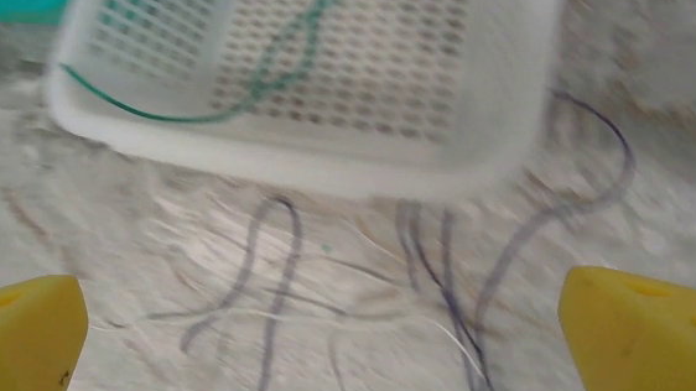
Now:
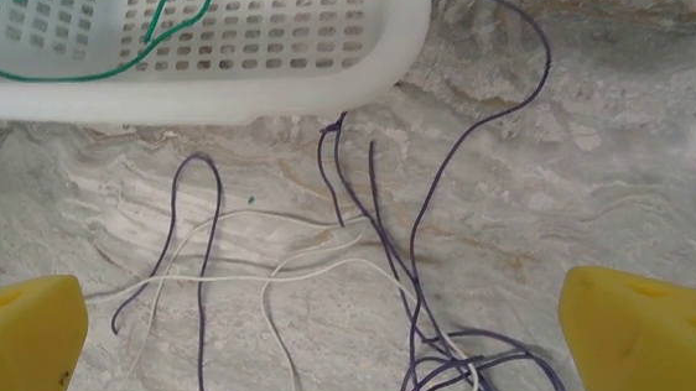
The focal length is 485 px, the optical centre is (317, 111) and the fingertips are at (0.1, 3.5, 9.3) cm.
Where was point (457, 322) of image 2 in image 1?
out of view
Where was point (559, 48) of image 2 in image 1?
[636, 155]
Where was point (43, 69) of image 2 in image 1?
[152, 102]
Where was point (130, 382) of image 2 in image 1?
out of view
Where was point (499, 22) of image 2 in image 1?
[581, 122]
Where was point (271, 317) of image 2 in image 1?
[334, 361]
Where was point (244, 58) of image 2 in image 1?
[333, 117]
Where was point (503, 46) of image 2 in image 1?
[580, 143]
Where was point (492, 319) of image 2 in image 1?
out of view
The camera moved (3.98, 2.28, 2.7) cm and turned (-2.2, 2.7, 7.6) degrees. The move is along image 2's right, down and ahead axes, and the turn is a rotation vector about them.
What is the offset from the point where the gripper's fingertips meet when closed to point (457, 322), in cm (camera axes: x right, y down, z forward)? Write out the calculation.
Same point in image 1: out of view, so can't triangulate
Estimated depth ≈ 23.3 cm
Right of the camera = (x − centre x) × depth ÷ focal length = (457 − 317) × 23.3 ÷ 485 = 6.7 cm
Down from the camera = (y − centre y) × depth ÷ focal length = (322 − 111) × 23.3 ÷ 485 = 10.1 cm
From the fingertips = (right, down, depth) − fingertips = (6.7, 10.1, 23.3) − (0.1, 3.5, 9.3) = (6.6, 6.6, 14.0) cm
Between the fingers? no
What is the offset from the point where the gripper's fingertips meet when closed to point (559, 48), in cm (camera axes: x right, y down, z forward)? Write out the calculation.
Same point in image 1: (636, 155)
Lens distortion: small
Without the rotation = (636, 155) rotated by (2.2, -2.7, -7.6) degrees = (606, 96)
Shift in y = 96 − 48 = 48 px
Pixels from centre = 96 − 111 = -15 px
Depth = (focal length × move down − pixels from centre × move ahead) ÷ shift = (485 × 2.28 − (-15) × 2.7) ÷ 48 = (1105.8 − (-40.5)) ÷ 48 = 1146.3 ÷ 48 = 23.9 cm
Right of the camera = (x − centre x) × depth ÷ focal length = (559 − 317) × 23.9 ÷ 485 = 11.9 cm
Down from the camera = (y − centre y) × depth ÷ focal length = (48 − 111) × 23.9 ÷ 485 = -3.1 cm
From the fingertips = (right, down, depth) − fingertips = (11.9, -3.1, 23.9) − (0.1, 3.5, 9.3) = (11.8, -6.6, 14.6) cm
Between the fingers? no
